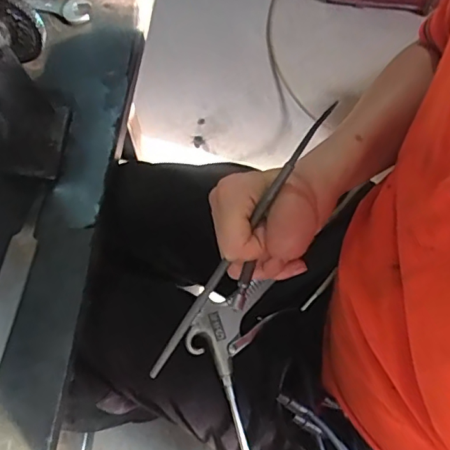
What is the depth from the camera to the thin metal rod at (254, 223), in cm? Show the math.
Edge pixels: (332, 104), (154, 377)
Actual size parallel to the image plane ~ 22.0 cm
Size in pixels = sqrt((332 - 154)**2 + (377 - 104)**2) = 326 px
Focal length ~ 490 px
Distance from the camera = focal length * actual size / size in pixels = 490 * 22.0 / 326 = 33.1 cm
